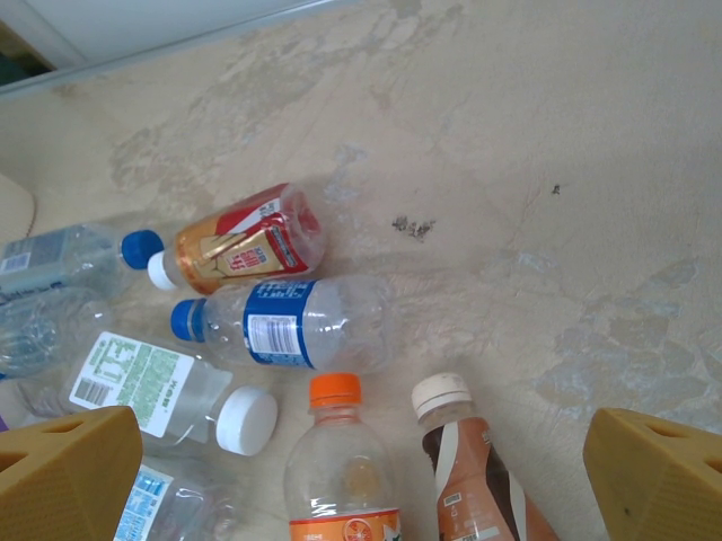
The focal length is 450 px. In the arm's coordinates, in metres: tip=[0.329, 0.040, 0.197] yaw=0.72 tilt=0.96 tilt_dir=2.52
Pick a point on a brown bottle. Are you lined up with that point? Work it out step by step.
Brown bottle: at (482, 504)
Spot straight below the gripper: (453, 462)
Offset right in the picture ≈ 0.012 m
Offset up in the picture ≈ -0.018 m
Picture right, in the arm's axes = (cos(yaw), sin(yaw)) = (cos(0.72), sin(0.72)) = (0.752, 0.659)
Picture up, in the arm's axes = (-sin(yaw), cos(yaw)) = (-0.659, 0.752)
Move = offset right × picture right + offset up × picture up = 0.012 × (0.752, 0.659) + (-0.018) × (-0.659, 0.752) = (0.021, -0.006) m
New position = tip + move = (0.329, 0.040) + (0.021, -0.006) = (0.350, 0.034) m
Distance to move = √(0.021² + (-0.006)²) = 0.022 m
Lined up (within 0.02 m)? 0.022 ≥ 0.02, so no
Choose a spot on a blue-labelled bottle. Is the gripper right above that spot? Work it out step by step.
Blue-labelled bottle: at (327, 326)
Spot straight below the gripper: (453, 462)
Offset right in the picture ≈ -0.063 m
Offset up in the picture ≈ 0.071 m
Picture right, in the arm's axes = (cos(yaw), sin(yaw)) = (cos(0.72), sin(0.72)) = (0.752, 0.659)
Picture up, in the arm's axes = (-sin(yaw), cos(yaw)) = (-0.659, 0.752)
Move = offset right × picture right + offset up × picture up = -0.063 × (0.752, 0.659) + 0.071 × (-0.659, 0.752) = (-0.094, 0.012) m
New position = tip + move = (0.329, 0.040) + (-0.094, 0.012) = (0.235, 0.052) m
Distance to move = √((-0.094)² + 0.012²) = 0.095 m
Lined up (within 0.02 m)? 0.095 ≥ 0.02, so no
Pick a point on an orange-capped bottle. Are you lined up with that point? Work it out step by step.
Orange-capped bottle: at (340, 484)
Spot straight below the gripper: (453, 462)
Offset right in the picture ≈ -0.057 m
Offset up in the picture ≈ -0.010 m
Picture right, in the arm's axes = (cos(yaw), sin(yaw)) = (cos(0.72), sin(0.72)) = (0.752, 0.659)
Picture up, in the arm's axes = (-sin(yaw), cos(yaw)) = (-0.659, 0.752)
Move = offset right × picture right + offset up × picture up = -0.057 × (0.752, 0.659) + (-0.010) × (-0.659, 0.752) = (-0.036, -0.045) m
New position = tip + move = (0.329, 0.040) + (-0.036, -0.045) = (0.293, -0.005) m
Distance to move = √((-0.036)² + (-0.045)²) = 0.058 m
Lined up (within 0.02 m)? 0.058 ≥ 0.02, so no
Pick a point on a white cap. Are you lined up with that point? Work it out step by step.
White cap: at (249, 414)
Spot straight below the gripper: (453, 462)
Offset right in the picture ≈ -0.119 m
Offset up in the picture ≈ 0.028 m
Picture right, in the arm's axes = (cos(yaw), sin(yaw)) = (cos(0.72), sin(0.72)) = (0.752, 0.659)
Picture up, in the arm's axes = (-sin(yaw), cos(yaw)) = (-0.659, 0.752)
Move = offset right × picture right + offset up × picture up = -0.119 × (0.752, 0.659) + 0.028 × (-0.659, 0.752) = (-0.108, -0.057) m
New position = tip + move = (0.329, 0.040) + (-0.108, -0.057) = (0.221, -0.017) m
Distance to move = √((-0.108)² + (-0.057)²) = 0.122 m
Lined up (within 0.02 m)? 0.122 ≥ 0.02, so no
